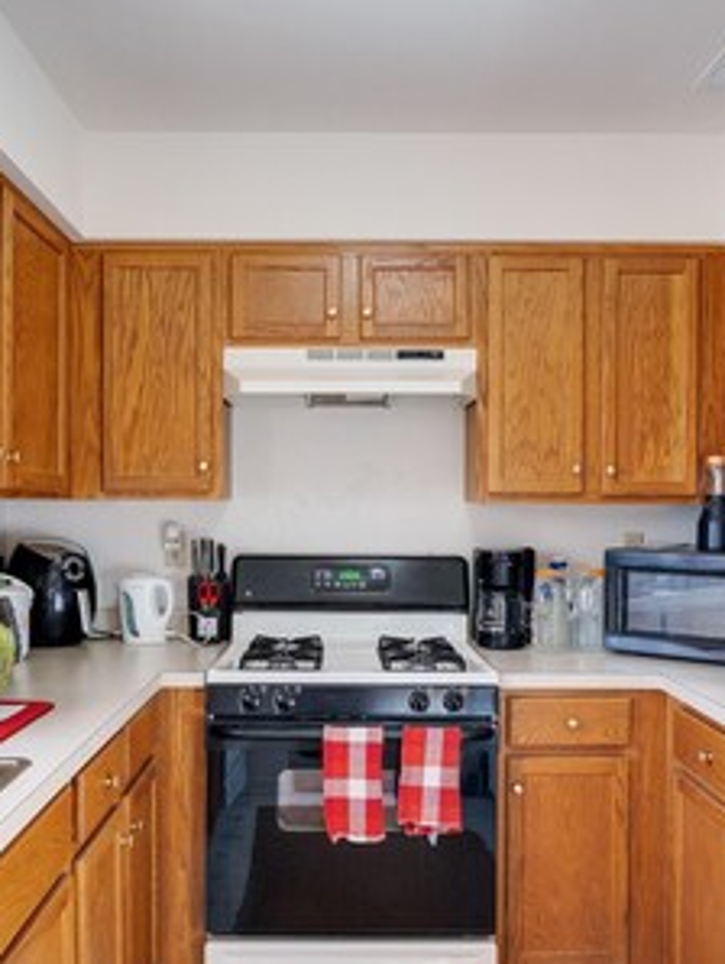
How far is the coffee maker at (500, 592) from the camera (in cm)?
269.7
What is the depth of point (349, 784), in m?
2.193
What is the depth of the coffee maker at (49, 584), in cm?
269.3
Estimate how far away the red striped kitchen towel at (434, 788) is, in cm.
220.3
